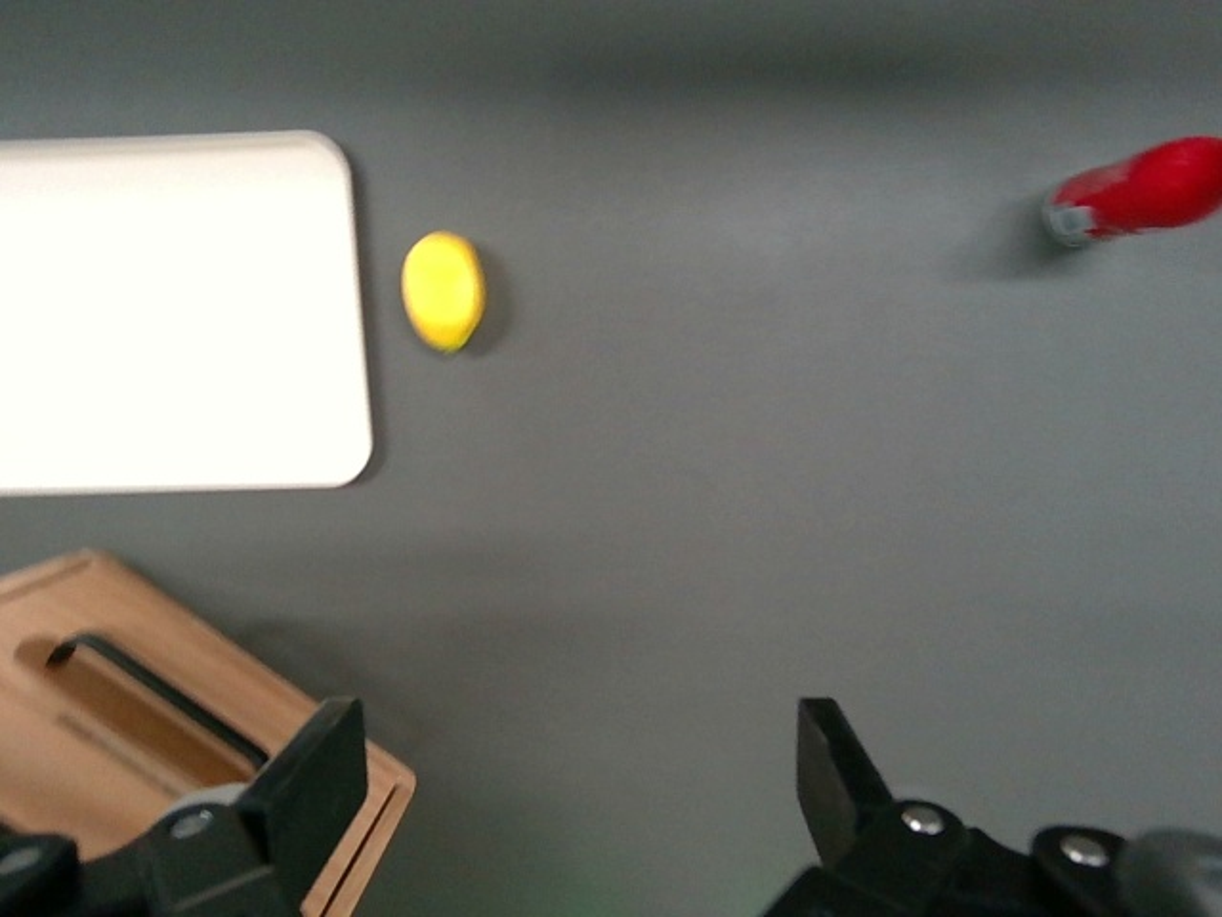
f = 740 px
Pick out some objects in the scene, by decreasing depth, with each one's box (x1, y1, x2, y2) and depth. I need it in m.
white tray: [0, 132, 372, 495]; 0.577 m
yellow lemon: [401, 231, 485, 352]; 0.532 m
wooden box: [0, 552, 414, 917]; 0.457 m
red bottle: [1044, 136, 1222, 246]; 0.421 m

